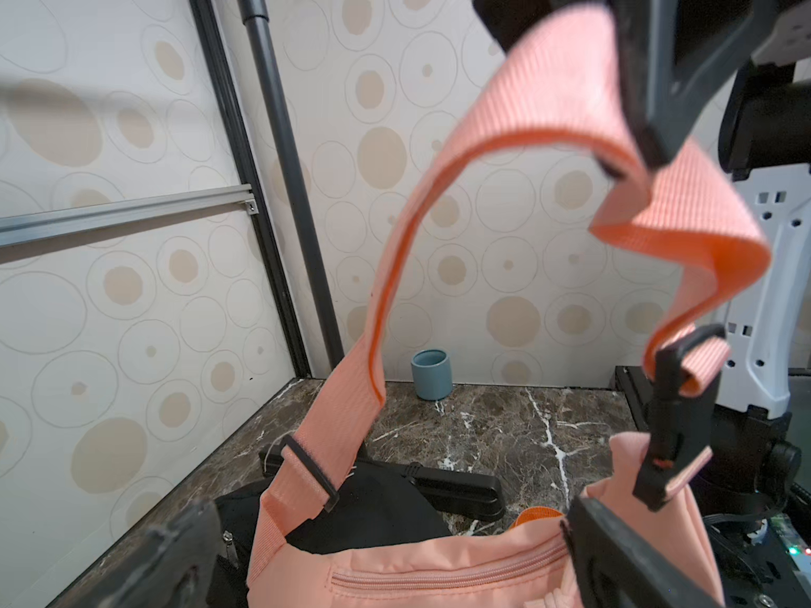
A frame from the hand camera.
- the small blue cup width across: 7.5 cm
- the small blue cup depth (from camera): 66.1 cm
